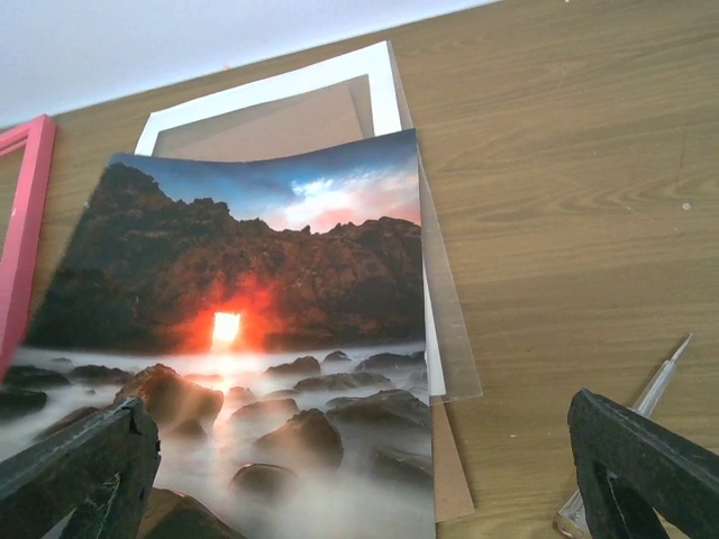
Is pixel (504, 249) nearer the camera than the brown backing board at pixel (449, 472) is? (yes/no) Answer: no
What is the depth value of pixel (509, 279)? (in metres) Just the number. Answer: 0.293
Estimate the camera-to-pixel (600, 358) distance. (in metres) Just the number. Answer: 0.251
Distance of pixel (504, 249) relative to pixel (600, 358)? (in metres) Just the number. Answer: 0.093
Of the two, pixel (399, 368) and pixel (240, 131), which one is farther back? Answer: pixel (240, 131)
